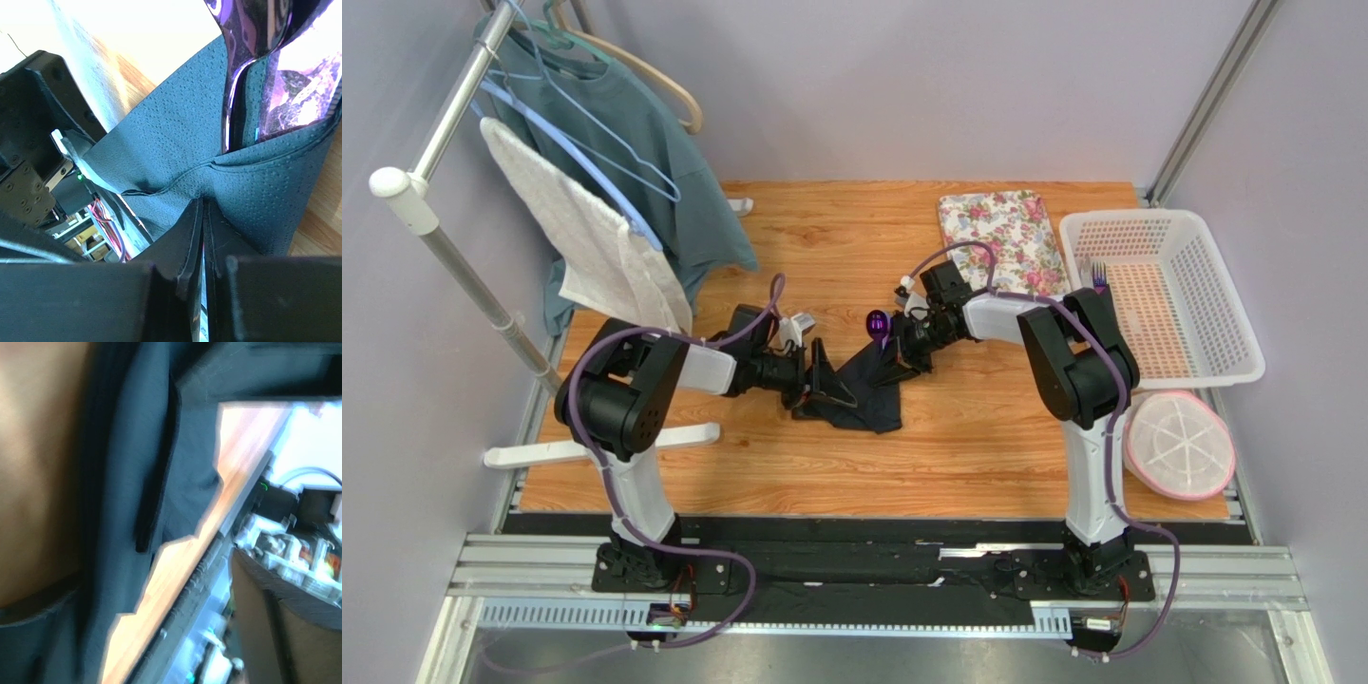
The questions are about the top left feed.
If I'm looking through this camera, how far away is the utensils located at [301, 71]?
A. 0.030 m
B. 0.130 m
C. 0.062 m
C. 0.062 m
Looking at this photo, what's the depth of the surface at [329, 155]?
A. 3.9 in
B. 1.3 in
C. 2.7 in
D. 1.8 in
C. 2.7 in
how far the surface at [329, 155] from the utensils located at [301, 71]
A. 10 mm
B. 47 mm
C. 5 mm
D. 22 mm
D. 22 mm
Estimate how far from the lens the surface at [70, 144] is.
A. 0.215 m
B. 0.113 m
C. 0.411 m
A. 0.215 m
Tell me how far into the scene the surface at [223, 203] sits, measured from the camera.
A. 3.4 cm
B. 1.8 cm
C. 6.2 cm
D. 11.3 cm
D. 11.3 cm
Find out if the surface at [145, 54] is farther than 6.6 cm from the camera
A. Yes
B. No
A. Yes
